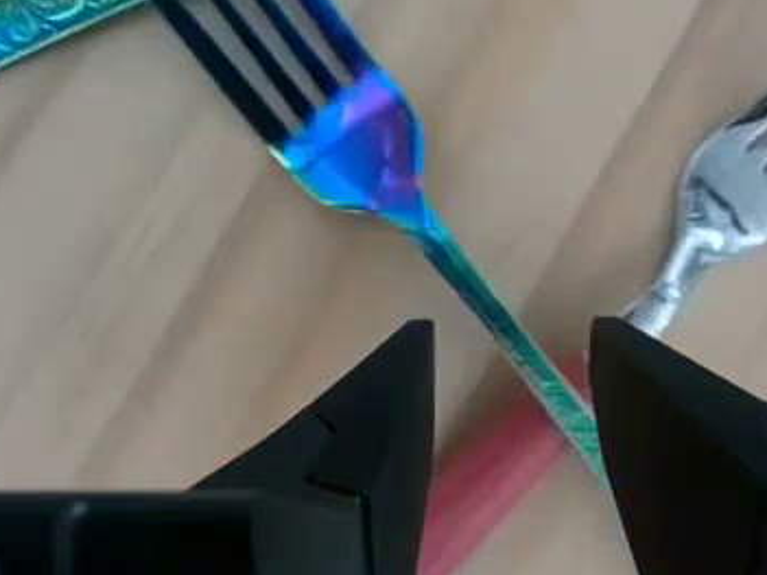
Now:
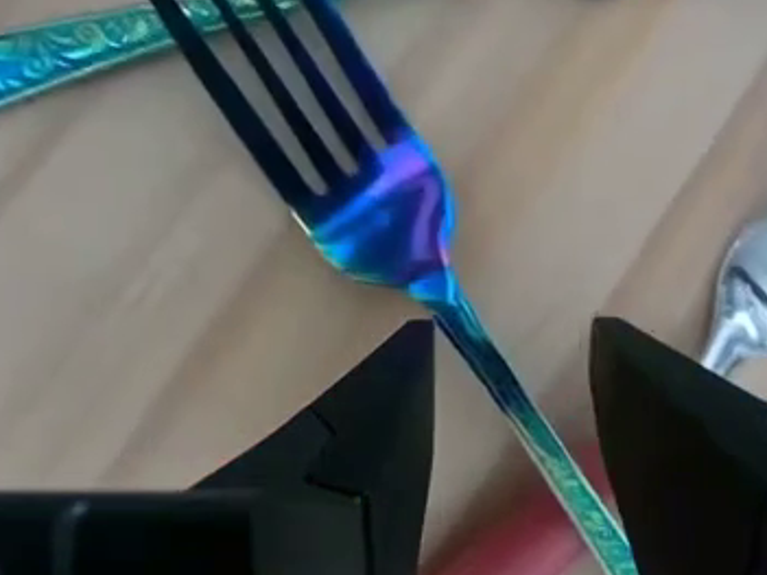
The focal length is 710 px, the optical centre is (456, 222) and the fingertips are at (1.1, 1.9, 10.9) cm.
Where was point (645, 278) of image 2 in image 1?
[613, 186]
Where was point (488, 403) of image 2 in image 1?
[473, 320]
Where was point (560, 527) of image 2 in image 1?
[543, 428]
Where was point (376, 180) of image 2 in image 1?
[349, 116]
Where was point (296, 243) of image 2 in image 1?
[278, 181]
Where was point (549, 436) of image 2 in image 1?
[529, 345]
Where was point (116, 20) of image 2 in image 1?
out of view
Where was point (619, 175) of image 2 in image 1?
[580, 96]
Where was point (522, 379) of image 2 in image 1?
[502, 298]
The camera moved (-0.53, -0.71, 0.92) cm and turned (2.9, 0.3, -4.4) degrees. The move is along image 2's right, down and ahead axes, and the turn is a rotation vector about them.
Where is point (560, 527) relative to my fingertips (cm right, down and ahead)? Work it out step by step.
Same point in image 1: (543, 428)
Lens distortion: small
Corrected for the turn = (543, 428) rotated by (-2.9, -0.3, 4.4) degrees = (523, 473)
Disparity in y = 473 − 527 = -54 px
Pixels from centre = 473 − 222 = 251 px
Depth = (focal length × move down − pixels from centre × move ahead) / disparity = (710 × (-0.71) − 251 × 0.92) / (-54) = (-504.1 − 230.92) / (-54) = -735.02 / (-54) = 13.6 cm
Right of the camera = (x − centre x) × depth / focal length = (560 − 456) × 13.6 / 710 = 2.0 cm
Down from the camera = (y − centre y) × depth / focal length = (527 − 222) × 13.6 / 710 = 5.8 cm
From the fingertips = (right, down, depth) − fingertips = (2.0, 5.8, 13.6) − (1.1, 1.9, 10.9) = (0.9, 3.9, 2.7) cm
Would the fingertips close on that exact spot? no
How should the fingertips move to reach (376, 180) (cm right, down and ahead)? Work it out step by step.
Same point in image 1: (349, 116)
Lens distortion: small
Corrected for the turn = (349, 116) rotated by (-2.9, -0.3, 4.4) degrees = (353, 144)
Disparity in y = 144 − 180 = -36 px
Pixels from centre = 144 − 222 = -78 px
Depth = (focal length × move down − pixels from centre × move ahead) / disparity = (710 × (-0.71) − (-78) × 0.92) / (-36) = (-504.1 − (-71.76)) / (-36) = -432.34 / (-36) = 12.0 cm
Right of the camera = (x − centre x) × depth / focal length = (376 − 456) × 12.0 / 710 = -1.4 cm
Down from the camera = (y − centre y) × depth / focal length = (180 − 222) × 12.0 / 710 = -0.7 cm
From the fingertips = (right, down, depth) − fingertips = (-1.4, -0.7, 12.0) − (1.1, 1.9, 10.9) = (-2.5, -2.6, 1.1) cm
Would the fingertips close on that exact spot? no
